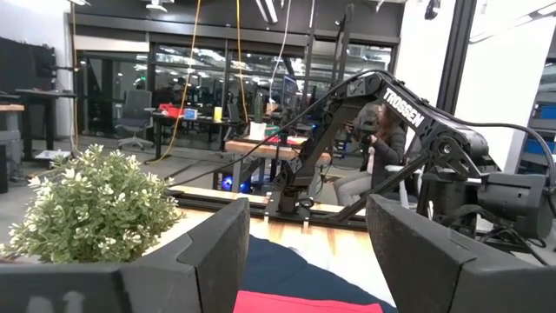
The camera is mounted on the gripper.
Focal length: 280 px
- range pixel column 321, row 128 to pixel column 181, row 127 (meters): 4.137
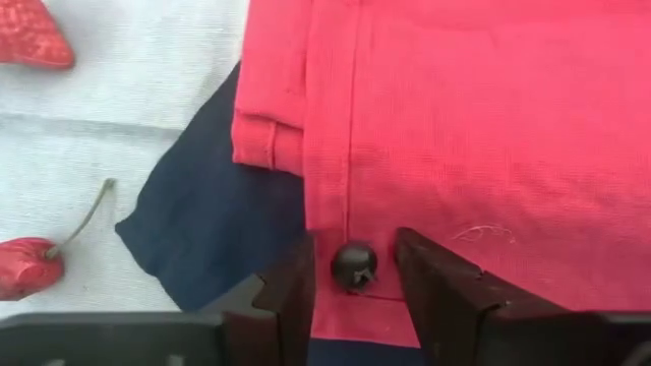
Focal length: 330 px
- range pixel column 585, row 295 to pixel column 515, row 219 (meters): 0.029
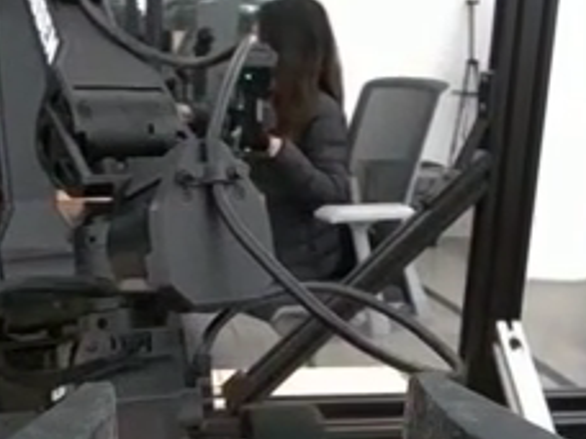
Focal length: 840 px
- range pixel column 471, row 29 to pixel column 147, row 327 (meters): 4.575
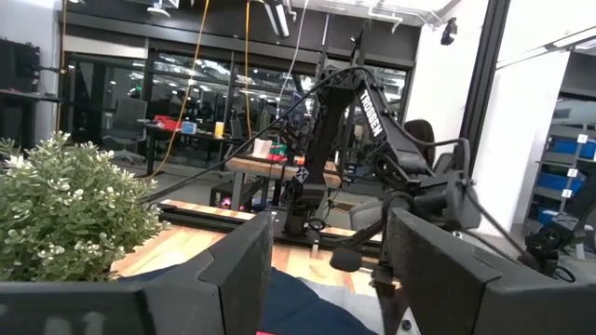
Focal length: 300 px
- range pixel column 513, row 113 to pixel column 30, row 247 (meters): 4.338
